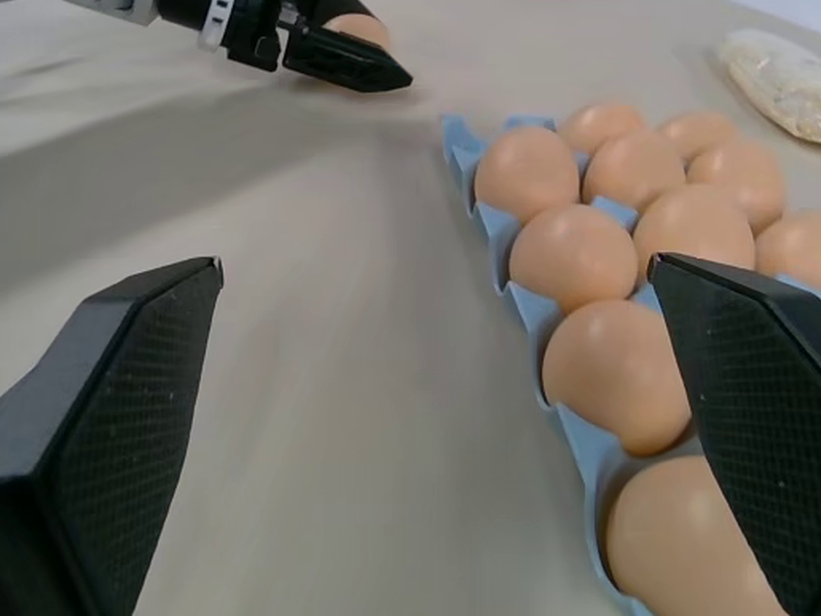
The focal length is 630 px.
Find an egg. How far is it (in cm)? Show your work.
Location: (364, 27)
Edges: (337, 17), (389, 38)
Size in the image = √((389 − 337)² + (38 − 17)²) = 56 px
Real size ≈ 3.4 cm
Distance = focal length × real size ÷ size in the image = 630 × 3.4 ÷ 56 = 38.2 cm
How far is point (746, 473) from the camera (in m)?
0.076
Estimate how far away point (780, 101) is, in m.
0.430
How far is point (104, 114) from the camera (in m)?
0.372
